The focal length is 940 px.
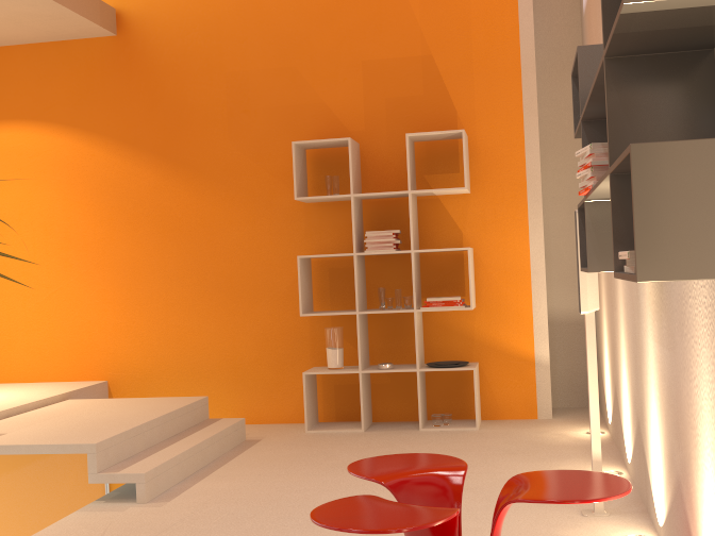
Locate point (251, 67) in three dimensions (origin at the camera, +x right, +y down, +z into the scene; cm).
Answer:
(-78, -147, 693)

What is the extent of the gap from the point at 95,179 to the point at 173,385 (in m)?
1.67

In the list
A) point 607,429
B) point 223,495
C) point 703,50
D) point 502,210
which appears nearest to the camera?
point 703,50

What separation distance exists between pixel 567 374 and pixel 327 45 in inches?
118

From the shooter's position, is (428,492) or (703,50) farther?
(428,492)

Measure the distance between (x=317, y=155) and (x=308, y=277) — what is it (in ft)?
2.93

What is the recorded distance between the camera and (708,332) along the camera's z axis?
8.06 ft

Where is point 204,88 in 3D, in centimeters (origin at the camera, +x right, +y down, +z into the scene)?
(-113, -133, 700)

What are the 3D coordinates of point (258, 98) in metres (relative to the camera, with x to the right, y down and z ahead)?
(-0.73, -1.24, 6.92)

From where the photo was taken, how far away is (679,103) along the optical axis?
222 centimetres

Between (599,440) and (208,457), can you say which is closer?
(599,440)

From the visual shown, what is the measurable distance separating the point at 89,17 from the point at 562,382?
4.33 m

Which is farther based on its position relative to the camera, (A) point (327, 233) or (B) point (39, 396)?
(A) point (327, 233)

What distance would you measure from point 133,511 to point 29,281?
10.7ft

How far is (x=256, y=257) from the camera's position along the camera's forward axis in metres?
6.93

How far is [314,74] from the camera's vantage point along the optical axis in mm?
6847

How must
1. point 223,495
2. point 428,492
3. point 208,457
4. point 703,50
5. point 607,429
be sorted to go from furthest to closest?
point 607,429 → point 208,457 → point 223,495 → point 428,492 → point 703,50

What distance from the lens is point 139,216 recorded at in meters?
7.09

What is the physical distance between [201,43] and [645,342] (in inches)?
173

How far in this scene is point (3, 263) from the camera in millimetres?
7296

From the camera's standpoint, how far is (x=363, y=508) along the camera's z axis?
258cm

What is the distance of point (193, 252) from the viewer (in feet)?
23.0

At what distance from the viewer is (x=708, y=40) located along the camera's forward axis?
6.96 ft
